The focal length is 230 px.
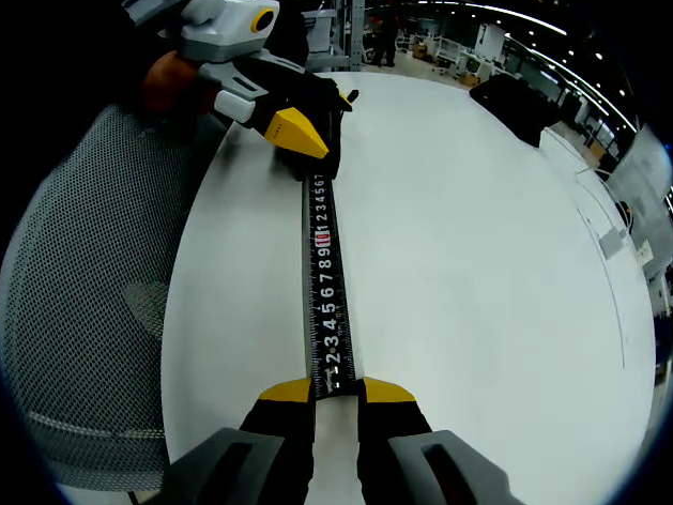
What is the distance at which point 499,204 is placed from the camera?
0.192 m

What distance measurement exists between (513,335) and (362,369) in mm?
124

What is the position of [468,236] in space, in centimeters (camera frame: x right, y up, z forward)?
(11.2, 1.5, 17.1)

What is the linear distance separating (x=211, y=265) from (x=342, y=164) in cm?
15.1

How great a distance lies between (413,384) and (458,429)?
5.2cm

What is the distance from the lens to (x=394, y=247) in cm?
16.5

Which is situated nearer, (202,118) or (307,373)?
(307,373)

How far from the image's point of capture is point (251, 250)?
6.47 inches

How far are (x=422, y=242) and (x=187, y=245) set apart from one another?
196mm

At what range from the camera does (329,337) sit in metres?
0.114

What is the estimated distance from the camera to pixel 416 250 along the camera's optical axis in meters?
0.164

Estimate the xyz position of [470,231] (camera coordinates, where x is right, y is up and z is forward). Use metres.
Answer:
(0.117, 0.020, 0.174)

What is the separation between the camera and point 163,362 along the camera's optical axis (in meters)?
0.120

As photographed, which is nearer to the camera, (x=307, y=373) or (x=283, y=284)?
(x=307, y=373)

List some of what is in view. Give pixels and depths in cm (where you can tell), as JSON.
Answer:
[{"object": "case", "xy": [314, 103], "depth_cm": 16.3}, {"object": "grey mesh chair", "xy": [89, 316]}, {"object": "blade", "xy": [326, 278], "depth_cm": 13.4}]

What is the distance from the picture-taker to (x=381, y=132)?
0.240 metres

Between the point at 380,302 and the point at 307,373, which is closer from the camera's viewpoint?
the point at 307,373

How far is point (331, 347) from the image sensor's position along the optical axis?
11.2 cm
